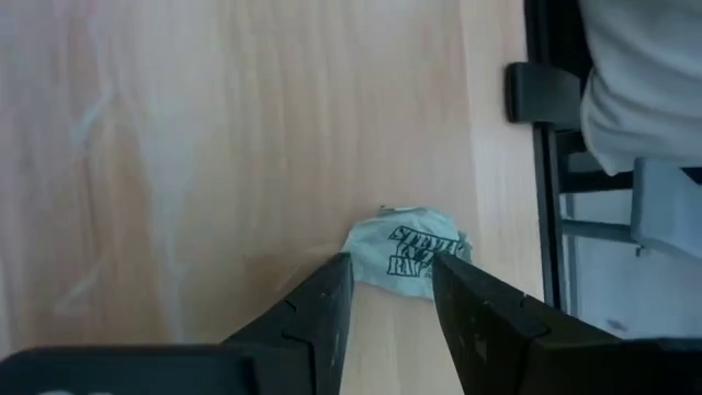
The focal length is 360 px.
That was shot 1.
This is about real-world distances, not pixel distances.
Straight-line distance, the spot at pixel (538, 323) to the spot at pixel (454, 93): 9.3 cm.
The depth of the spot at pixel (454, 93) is 13.2 cm.
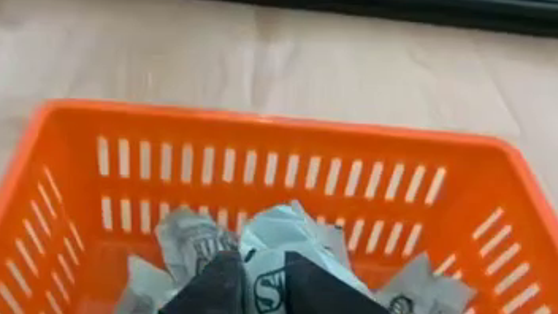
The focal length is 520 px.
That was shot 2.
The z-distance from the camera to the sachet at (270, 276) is 9.8 cm.
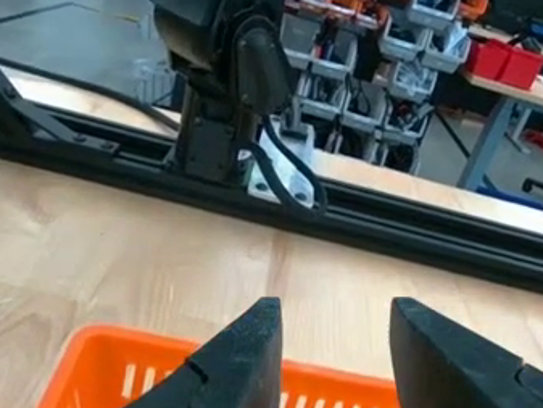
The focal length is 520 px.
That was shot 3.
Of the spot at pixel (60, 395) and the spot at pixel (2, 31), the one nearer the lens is the spot at pixel (60, 395).
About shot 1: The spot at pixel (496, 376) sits 6.8 cm from the camera.
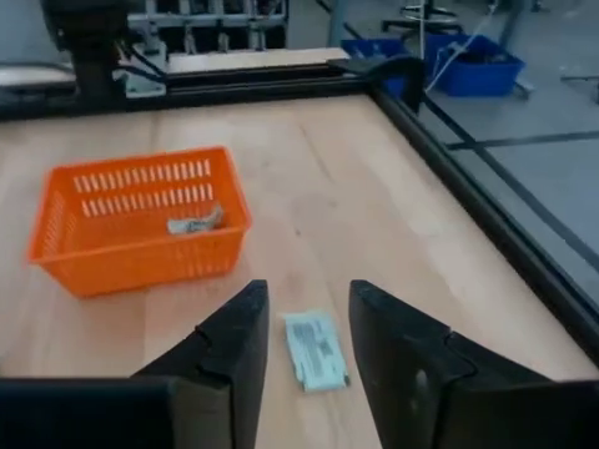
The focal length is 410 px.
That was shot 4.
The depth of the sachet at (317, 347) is 28.0 cm.
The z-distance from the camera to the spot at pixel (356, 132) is 50.4 cm.
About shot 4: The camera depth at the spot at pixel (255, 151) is 46.0 cm.
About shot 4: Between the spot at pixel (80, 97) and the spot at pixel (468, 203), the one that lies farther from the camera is the spot at pixel (80, 97).
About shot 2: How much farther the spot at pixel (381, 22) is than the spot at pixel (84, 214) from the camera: 18.4 cm.
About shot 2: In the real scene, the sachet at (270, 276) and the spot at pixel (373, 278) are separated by 10.4 cm, point to point.
